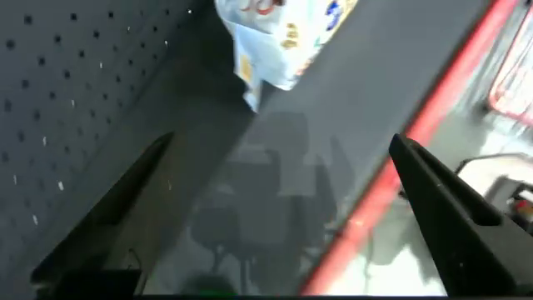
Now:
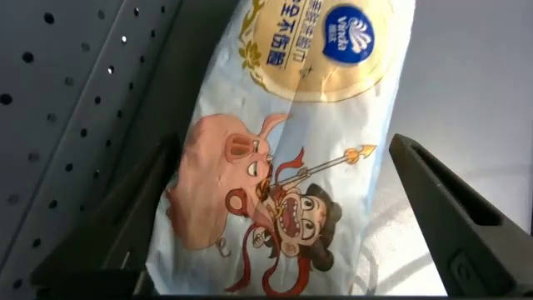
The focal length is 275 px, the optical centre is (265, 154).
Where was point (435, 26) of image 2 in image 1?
out of view
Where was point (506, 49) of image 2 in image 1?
out of view
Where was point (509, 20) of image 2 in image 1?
out of view
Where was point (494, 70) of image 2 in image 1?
out of view
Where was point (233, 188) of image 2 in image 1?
out of view
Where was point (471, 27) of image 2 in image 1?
out of view
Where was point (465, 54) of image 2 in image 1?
out of view
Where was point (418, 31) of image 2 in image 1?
out of view
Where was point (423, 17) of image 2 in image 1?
out of view
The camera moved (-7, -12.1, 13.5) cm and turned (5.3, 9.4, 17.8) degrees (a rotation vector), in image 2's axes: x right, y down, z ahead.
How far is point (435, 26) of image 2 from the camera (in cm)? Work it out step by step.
In image 1: out of view, so can't triangulate
Estimated depth ≈ 18.8 cm
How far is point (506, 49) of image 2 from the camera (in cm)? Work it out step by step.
In image 1: out of view, so can't triangulate
Estimated depth ≈ 17.5 cm
